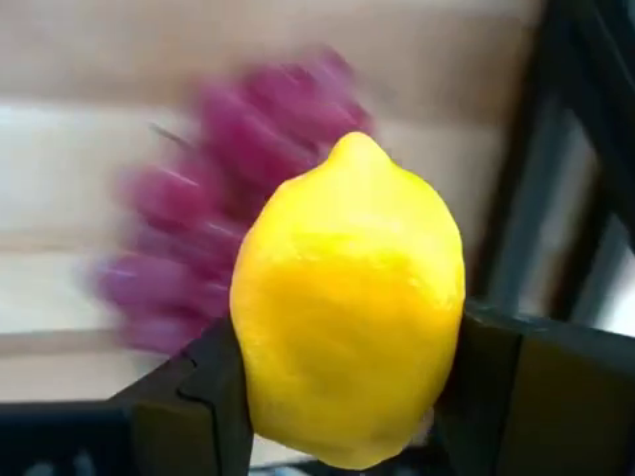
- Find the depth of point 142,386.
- About 6.1 centimetres
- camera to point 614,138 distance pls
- About 13.8 centimetres
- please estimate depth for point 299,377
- About 7.8 centimetres
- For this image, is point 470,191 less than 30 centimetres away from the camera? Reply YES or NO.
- YES
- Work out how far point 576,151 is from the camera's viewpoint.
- About 19.3 centimetres
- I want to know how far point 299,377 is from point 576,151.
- About 17.5 centimetres
